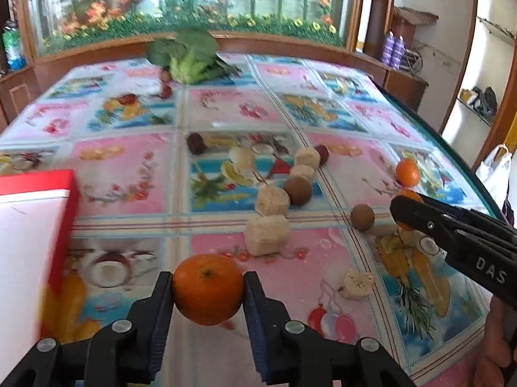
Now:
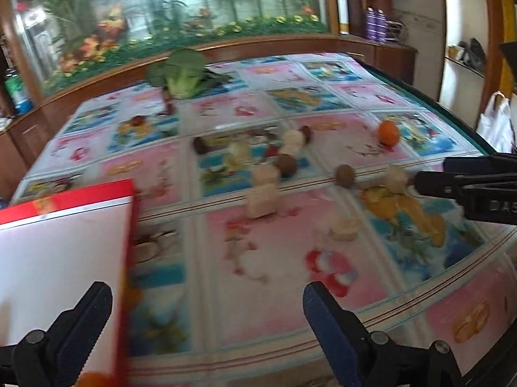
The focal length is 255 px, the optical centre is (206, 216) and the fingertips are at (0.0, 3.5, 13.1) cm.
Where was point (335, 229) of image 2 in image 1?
[348, 285]
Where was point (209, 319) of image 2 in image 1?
[186, 381]
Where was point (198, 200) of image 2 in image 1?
[186, 215]
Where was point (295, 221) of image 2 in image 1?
[301, 267]
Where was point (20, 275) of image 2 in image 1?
out of view
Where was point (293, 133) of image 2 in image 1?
[310, 152]
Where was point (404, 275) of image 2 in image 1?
[406, 348]
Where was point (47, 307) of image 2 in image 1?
out of view
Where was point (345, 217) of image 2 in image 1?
[358, 270]
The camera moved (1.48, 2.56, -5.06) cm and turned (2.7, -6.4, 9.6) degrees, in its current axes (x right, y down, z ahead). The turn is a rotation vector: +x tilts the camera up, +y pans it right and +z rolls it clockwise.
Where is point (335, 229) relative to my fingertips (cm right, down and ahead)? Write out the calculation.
In image 1: (348, 285)
Lens distortion: too large to triangulate
Depth by eye ~ 18.6 cm
Right of the camera ~ 10.4 cm
Down from the camera ~ 1.1 cm
Offset = (right, down, depth) - fingertips = (10.4, 1.1, 18.6) - (0.0, 3.5, 13.1) = (10.4, -2.4, 5.5) cm
Between the fingers? no
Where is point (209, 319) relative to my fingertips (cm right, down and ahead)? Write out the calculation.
In image 1: (186, 381)
Lens distortion: too large to triangulate
Depth by eye ~ 16.5 cm
Right of the camera ~ 0.2 cm
Down from the camera ~ 7.1 cm
Offset = (right, down, depth) - fingertips = (0.2, 7.1, 16.5) - (0.0, 3.5, 13.1) = (0.2, 3.6, 3.4) cm
Between the fingers? no
